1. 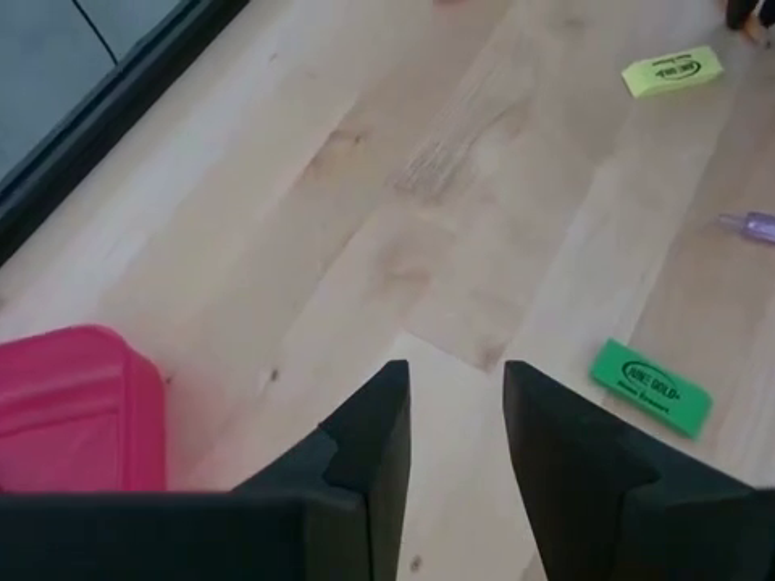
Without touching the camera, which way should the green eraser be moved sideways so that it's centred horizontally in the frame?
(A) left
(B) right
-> (A)
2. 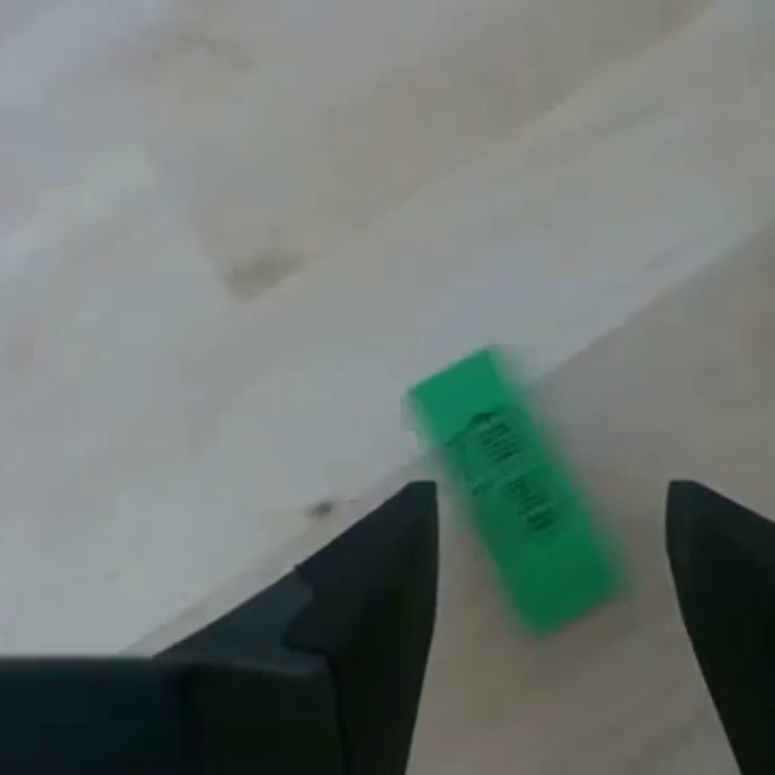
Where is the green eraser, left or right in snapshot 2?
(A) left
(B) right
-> (B)
